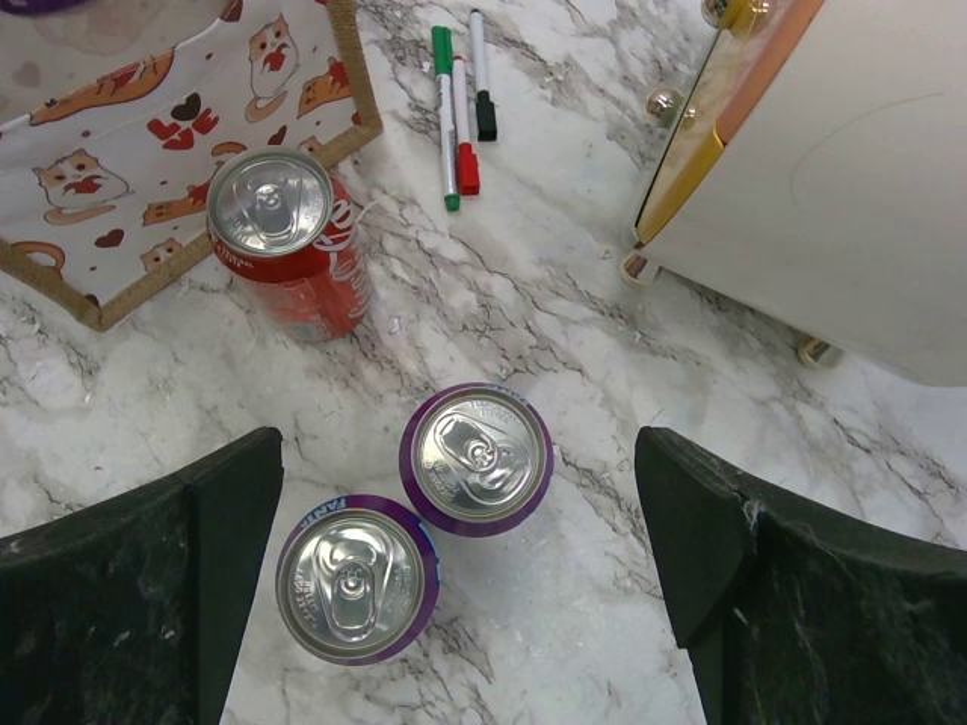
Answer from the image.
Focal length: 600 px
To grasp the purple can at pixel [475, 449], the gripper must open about 6.2 cm.
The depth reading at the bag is 26.5 cm.
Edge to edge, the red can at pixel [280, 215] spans 6.0 cm.
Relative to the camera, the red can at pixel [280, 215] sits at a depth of 25.6 cm.
